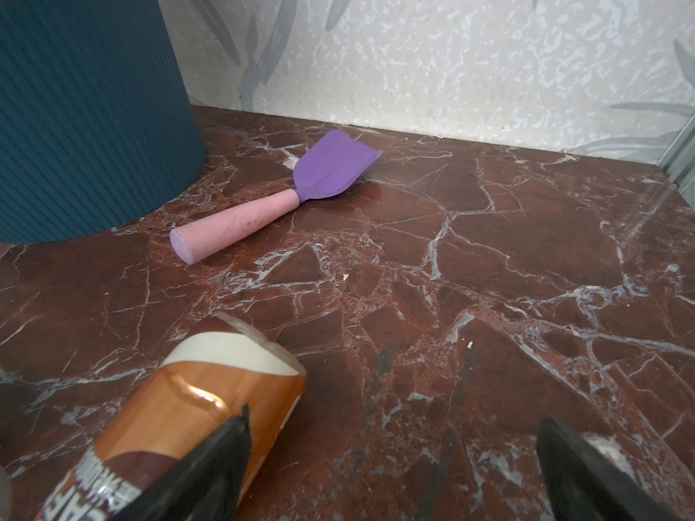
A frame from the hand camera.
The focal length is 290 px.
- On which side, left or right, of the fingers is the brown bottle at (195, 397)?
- Left.
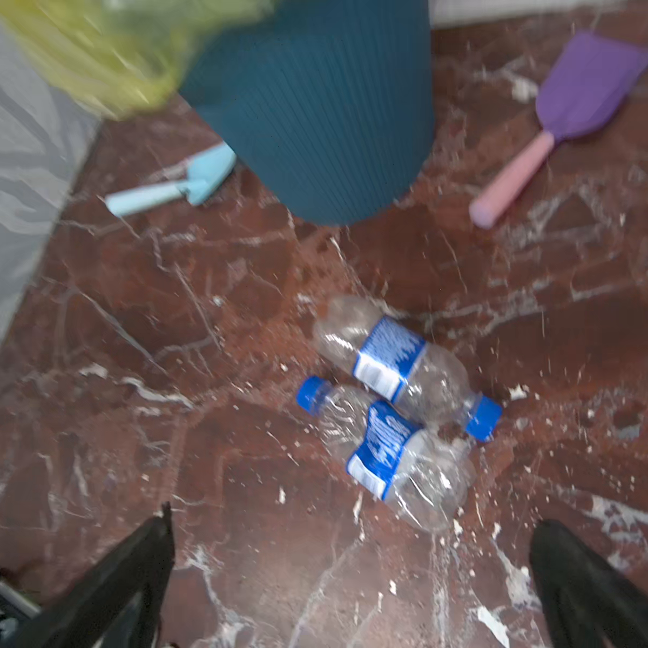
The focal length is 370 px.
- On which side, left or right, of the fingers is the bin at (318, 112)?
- Left.
